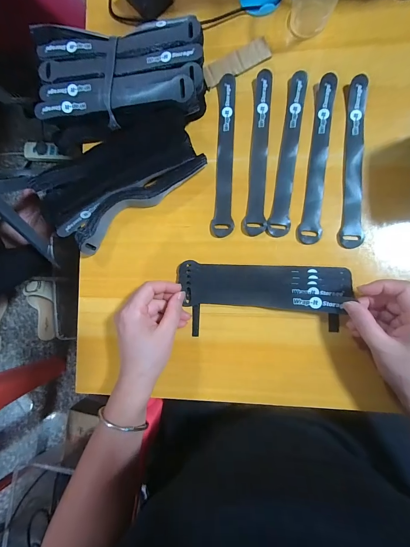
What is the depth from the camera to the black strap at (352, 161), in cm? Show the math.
Edge pixels: (355, 76), (350, 249)
Physical size across the line of sight ~ 20.8 cm
Size in pixels = sqrt((355 - 350)**2 + (249 - 76)**2) = 173 px
Focal length ~ 270 px
Depth = focal length * physical size / size in pixels = 270 * 20.8 / 173 = 32.5 cm
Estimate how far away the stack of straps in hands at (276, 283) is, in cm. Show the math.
Edge pixels: (178, 282), (353, 290)
Physical size across the line of sight ~ 20.9 cm
Size in pixels = sqrt((353 - 178)**2 + (290 - 282)**2) = 175 px
Depth = focal length * physical size / size in pixels = 270 * 20.9 / 175 = 32.2 cm
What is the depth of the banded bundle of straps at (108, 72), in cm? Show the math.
Edge pixels: (37, 72), (203, 62)
Physical size across the line of sight ~ 20.9 cm
Size in pixels = sqrt((203 - 37)**2 + (72 - 62)**2) = 166 px
Depth = focal length * physical size / size in pixels = 270 * 20.9 / 166 = 34.0 cm
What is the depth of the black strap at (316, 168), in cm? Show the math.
Edge pixels: (325, 73), (307, 244)
Physical size across the line of sight ~ 21.0 cm
Size in pixels = sqrt((325 - 307)**2 + (244 - 73)**2) = 172 px
Depth = focal length * physical size / size in pixels = 270 * 21.0 / 172 = 33.0 cm
